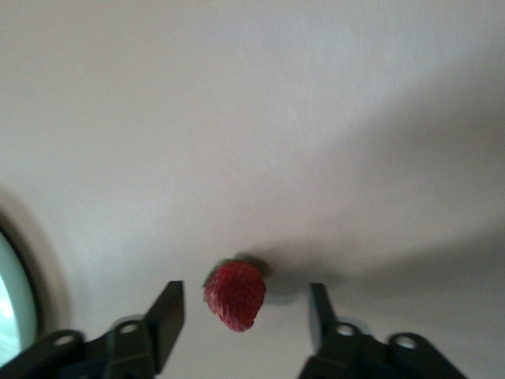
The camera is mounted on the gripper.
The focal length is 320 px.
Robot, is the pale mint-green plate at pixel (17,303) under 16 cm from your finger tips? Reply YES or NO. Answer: NO
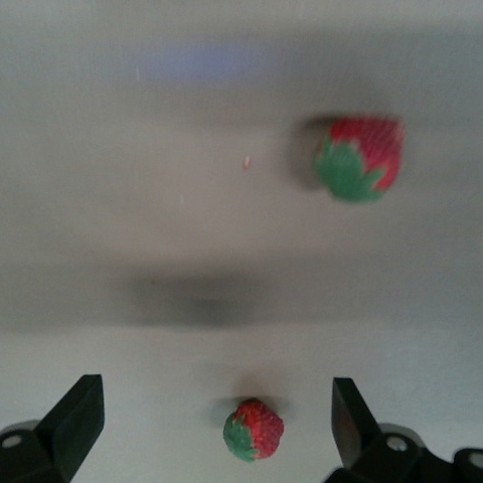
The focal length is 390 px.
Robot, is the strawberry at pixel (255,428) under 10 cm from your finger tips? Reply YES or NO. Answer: YES
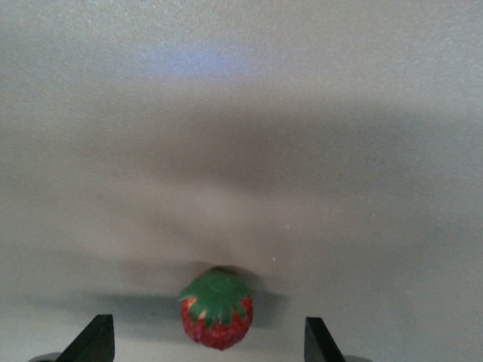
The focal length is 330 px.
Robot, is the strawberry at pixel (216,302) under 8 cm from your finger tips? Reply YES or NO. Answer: YES
